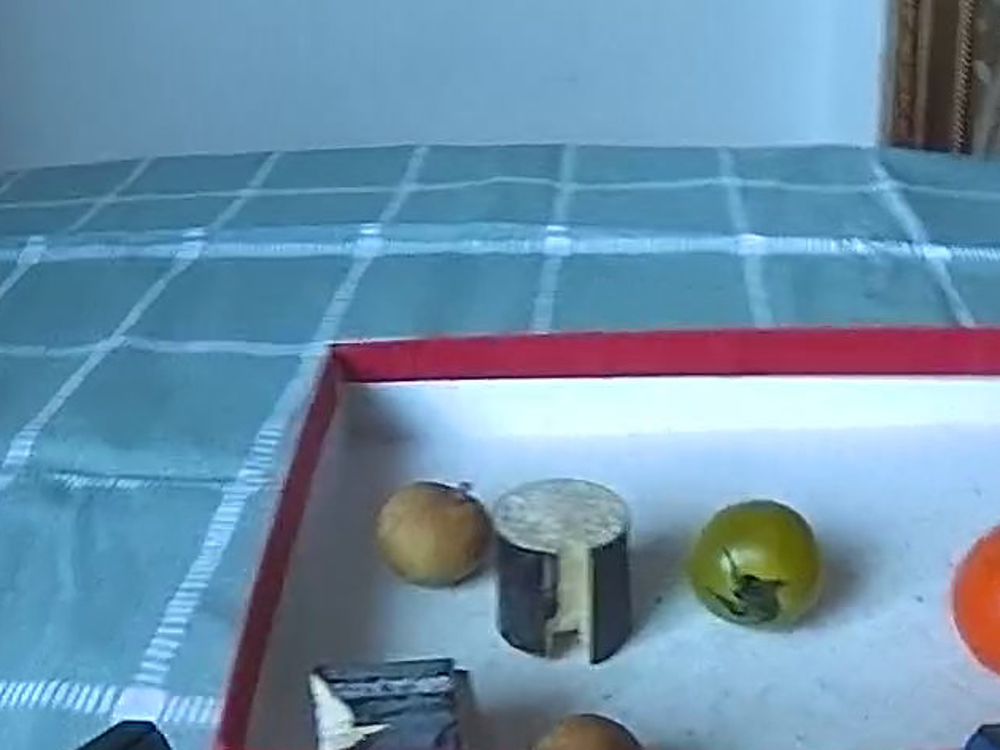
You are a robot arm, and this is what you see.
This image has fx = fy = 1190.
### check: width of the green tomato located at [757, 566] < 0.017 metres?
No.

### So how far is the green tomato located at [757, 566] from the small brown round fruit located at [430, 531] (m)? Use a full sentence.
Going straight from the green tomato located at [757, 566] to the small brown round fruit located at [430, 531] covers 0.087 metres.

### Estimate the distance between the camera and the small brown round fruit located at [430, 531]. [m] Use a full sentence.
The camera sees the small brown round fruit located at [430, 531] at a depth of 0.314 metres.

